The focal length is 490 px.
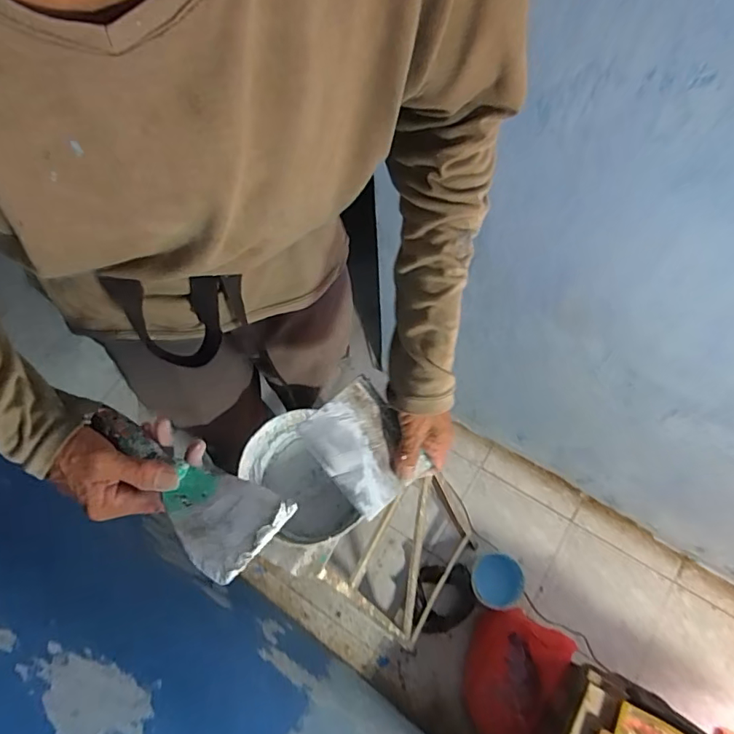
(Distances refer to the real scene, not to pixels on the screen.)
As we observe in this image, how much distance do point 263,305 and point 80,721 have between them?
48.3cm

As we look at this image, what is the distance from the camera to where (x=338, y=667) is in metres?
1.67

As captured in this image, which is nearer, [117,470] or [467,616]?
[117,470]

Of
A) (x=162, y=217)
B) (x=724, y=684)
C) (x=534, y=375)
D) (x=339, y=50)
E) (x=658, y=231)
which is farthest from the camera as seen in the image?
(x=724, y=684)

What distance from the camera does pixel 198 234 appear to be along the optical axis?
341 mm

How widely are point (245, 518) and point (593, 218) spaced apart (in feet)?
2.84

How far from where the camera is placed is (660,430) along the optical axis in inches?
54.95

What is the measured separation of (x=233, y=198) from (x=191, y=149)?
46mm

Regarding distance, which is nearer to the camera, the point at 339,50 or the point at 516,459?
the point at 339,50

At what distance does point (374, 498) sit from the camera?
50.0cm

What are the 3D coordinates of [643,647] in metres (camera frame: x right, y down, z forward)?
(0.977, 0.993, 1.746)

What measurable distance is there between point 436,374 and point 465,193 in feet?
0.53

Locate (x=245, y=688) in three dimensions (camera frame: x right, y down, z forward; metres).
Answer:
(-0.241, 0.636, 0.976)

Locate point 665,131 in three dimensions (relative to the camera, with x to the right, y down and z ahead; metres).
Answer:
(0.453, -0.357, 0.748)

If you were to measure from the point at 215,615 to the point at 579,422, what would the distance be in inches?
49.51

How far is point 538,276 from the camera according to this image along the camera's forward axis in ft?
3.74

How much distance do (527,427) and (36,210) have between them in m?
1.82

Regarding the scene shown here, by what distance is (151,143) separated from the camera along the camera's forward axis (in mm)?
253

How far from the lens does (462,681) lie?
1.72 meters

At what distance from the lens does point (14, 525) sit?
97.5 centimetres

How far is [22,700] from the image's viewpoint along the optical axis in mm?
499

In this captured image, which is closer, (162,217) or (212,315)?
(162,217)

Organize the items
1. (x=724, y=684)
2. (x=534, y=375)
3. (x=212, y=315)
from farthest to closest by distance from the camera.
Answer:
(x=724, y=684)
(x=534, y=375)
(x=212, y=315)
